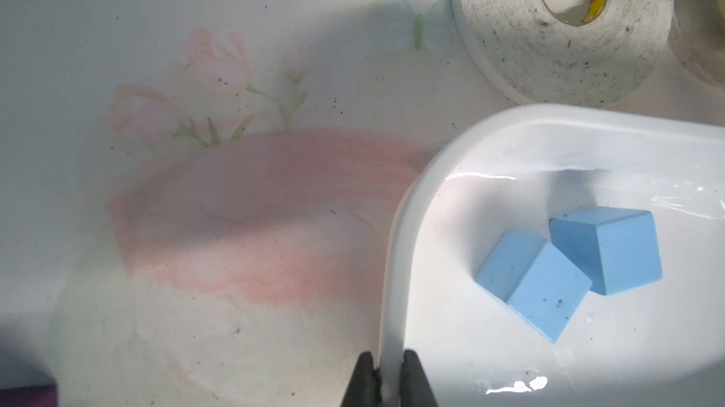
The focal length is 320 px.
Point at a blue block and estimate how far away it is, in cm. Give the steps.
Location: (527, 273)
Endpoints: (512, 309), (559, 250)
Size in pixels = sqrt((559 - 512)^2 + (309 - 250)^2) = 75 px
True size ≈ 3.1 cm
Depth = focal length * true size / size in pixels = 320 * 3.1 / 75 = 13.2 cm
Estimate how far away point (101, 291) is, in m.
0.132
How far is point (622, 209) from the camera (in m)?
0.152
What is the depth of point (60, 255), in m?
0.129
